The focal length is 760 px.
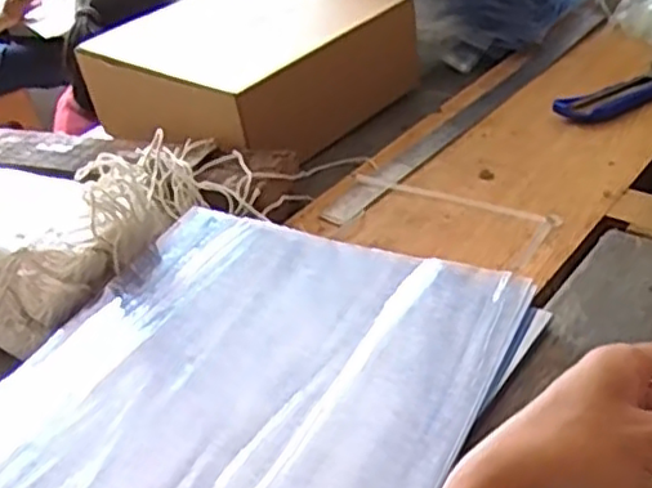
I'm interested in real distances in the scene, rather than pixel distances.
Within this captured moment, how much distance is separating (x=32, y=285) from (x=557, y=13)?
0.75 meters

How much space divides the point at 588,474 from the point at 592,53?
655 mm

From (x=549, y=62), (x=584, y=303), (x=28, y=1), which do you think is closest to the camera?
(x=584, y=303)

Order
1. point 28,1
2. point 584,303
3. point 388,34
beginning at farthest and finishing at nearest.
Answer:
point 28,1 → point 388,34 → point 584,303

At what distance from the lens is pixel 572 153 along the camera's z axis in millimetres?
683

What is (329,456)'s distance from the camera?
1.324ft

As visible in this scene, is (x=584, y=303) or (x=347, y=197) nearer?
(x=584, y=303)

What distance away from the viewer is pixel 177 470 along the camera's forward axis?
407 millimetres

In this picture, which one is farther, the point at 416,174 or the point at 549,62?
the point at 549,62

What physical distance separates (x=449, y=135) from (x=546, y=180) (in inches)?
4.97

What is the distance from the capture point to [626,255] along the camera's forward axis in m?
0.55

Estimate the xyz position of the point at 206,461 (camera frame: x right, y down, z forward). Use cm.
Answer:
(-6.4, 11.7, 40.9)

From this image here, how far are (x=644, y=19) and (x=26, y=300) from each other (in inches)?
29.60

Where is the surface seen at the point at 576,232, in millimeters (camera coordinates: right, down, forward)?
(191, -9, 583)

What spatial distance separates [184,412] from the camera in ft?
1.45

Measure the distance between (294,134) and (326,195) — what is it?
0.292ft

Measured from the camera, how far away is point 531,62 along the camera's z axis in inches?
33.63

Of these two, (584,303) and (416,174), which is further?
(416,174)

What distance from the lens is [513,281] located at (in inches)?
19.68

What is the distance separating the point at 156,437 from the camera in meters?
0.43

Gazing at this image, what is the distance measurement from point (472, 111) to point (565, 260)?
0.872ft

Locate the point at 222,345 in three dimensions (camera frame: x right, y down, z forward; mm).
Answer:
(-66, 65, 487)

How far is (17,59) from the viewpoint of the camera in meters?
2.31
